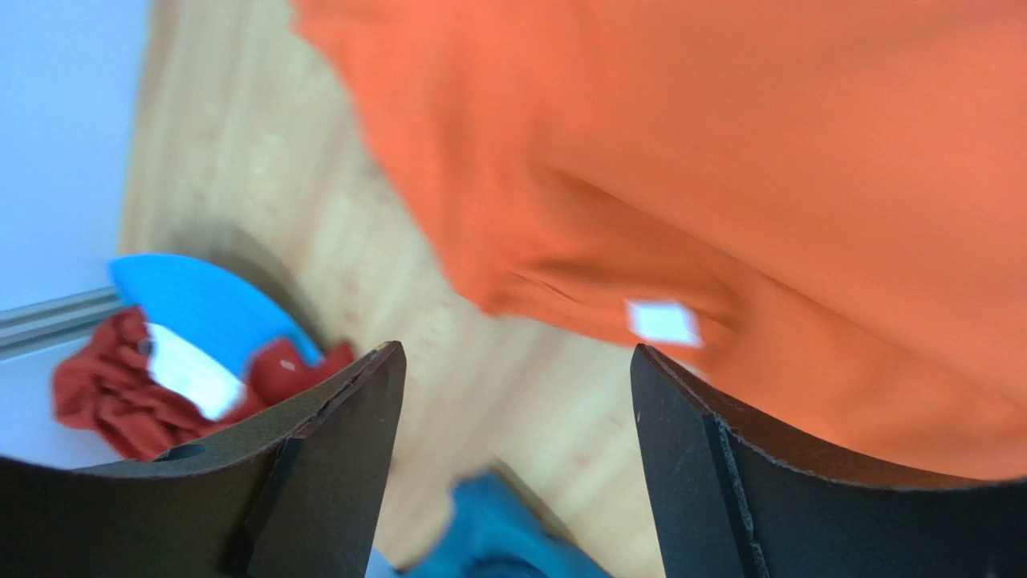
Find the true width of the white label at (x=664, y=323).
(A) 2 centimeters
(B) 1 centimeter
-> A
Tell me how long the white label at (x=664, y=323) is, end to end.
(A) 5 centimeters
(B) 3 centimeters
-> B
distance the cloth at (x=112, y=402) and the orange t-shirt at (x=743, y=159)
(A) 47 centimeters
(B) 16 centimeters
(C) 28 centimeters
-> A
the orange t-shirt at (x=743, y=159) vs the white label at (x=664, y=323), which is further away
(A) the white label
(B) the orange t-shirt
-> A
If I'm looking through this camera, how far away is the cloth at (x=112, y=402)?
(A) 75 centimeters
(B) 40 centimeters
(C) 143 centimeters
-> B
